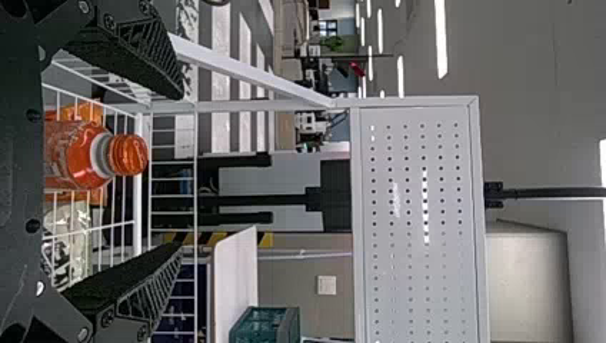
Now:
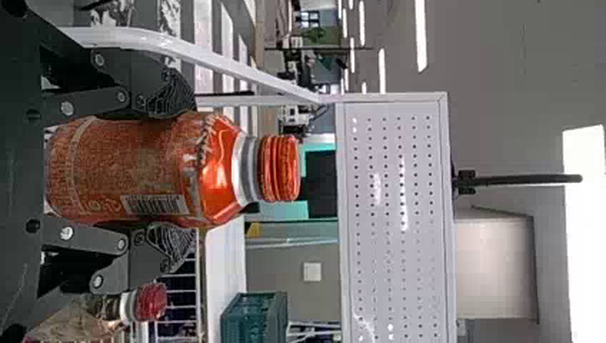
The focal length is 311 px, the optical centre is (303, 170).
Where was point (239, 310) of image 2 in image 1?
[249, 326]
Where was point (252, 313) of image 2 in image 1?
[262, 329]
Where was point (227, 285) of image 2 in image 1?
[237, 297]
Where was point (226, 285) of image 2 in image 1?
[236, 297]
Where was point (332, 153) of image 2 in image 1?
[348, 161]
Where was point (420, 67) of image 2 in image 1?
[441, 74]
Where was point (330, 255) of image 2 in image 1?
[346, 268]
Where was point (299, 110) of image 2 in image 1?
[316, 118]
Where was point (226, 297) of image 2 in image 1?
[236, 311]
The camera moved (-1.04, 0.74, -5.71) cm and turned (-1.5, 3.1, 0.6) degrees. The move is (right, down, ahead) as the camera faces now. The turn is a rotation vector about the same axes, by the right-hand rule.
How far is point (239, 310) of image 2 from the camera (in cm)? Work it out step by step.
Match in image 1: (249, 326)
Lens distortion: small
With the camera's turn undone = (249, 326) rotated by (1.5, -3.1, -0.6) degrees = (234, 318)
Disparity in y = 318 − 310 = 8 px, too small to triangulate
Depth by eye ≈ 135.4 cm
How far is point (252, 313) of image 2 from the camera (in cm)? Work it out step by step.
Match in image 1: (262, 329)
Lens distortion: small
With the camera's turn undone = (262, 329) rotated by (1.5, -3.1, -0.6) degrees = (247, 321)
Disparity in y = 321 − 313 = 8 px, too small to triangulate
Depth by eye ≈ 132.9 cm
